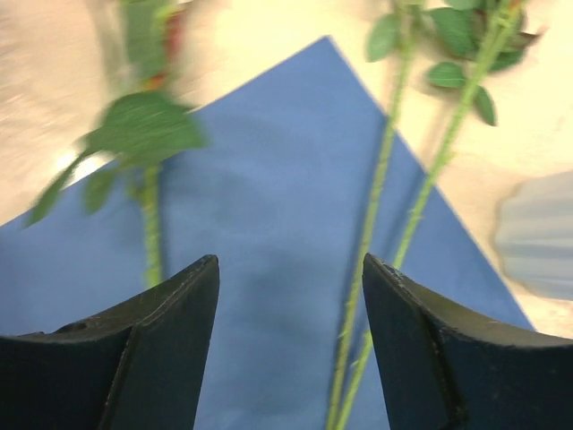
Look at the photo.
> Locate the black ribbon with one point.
no black ribbon in this image
> Point to the paper.
x=260, y=215
> Find a single stem and give the pixel.
x=150, y=224
